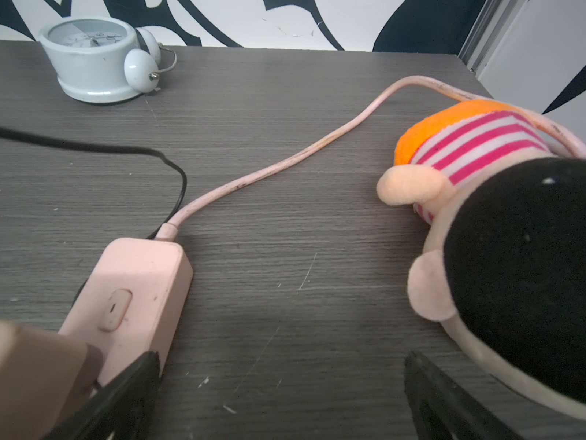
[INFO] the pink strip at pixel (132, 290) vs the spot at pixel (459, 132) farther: the spot at pixel (459, 132)
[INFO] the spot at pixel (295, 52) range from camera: 14.0 inches
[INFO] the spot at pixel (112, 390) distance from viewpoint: 2.8 inches
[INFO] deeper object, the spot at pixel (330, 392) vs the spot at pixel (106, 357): the spot at pixel (330, 392)
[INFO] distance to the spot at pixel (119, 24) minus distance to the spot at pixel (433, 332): 4.2 inches
